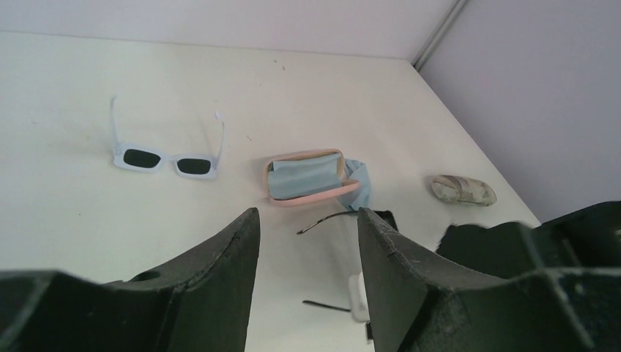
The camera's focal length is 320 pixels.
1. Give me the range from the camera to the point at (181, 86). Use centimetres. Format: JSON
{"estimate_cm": 59.9}
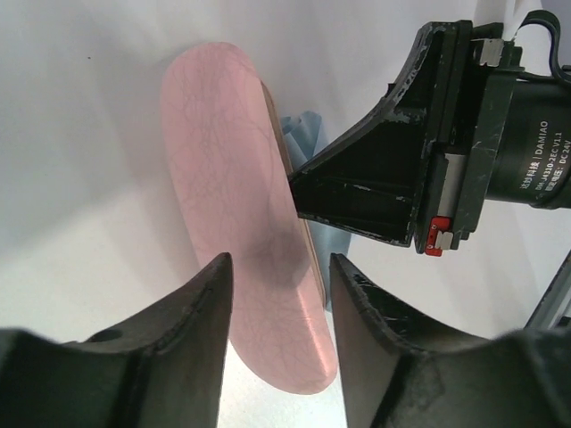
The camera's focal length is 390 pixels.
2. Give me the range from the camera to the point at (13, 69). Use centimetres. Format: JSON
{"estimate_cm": 16.5}
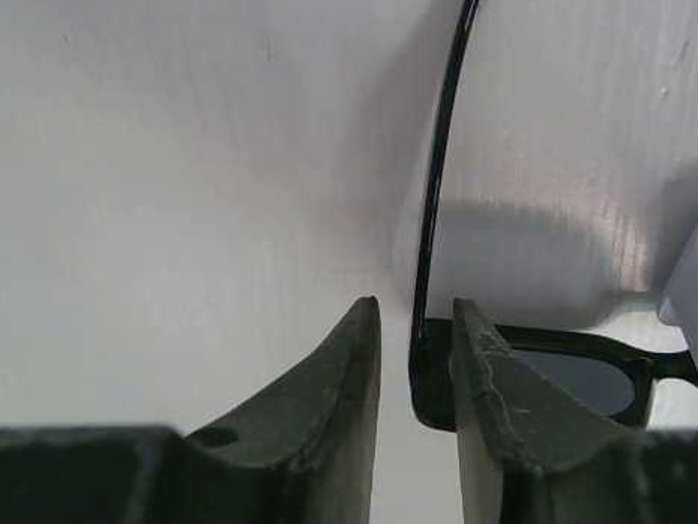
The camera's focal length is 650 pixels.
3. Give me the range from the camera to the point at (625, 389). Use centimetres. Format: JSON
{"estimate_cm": 17.6}
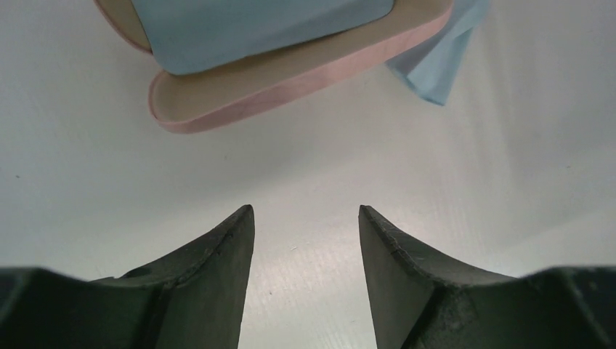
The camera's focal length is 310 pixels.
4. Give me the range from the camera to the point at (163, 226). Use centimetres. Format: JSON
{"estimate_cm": 19.2}
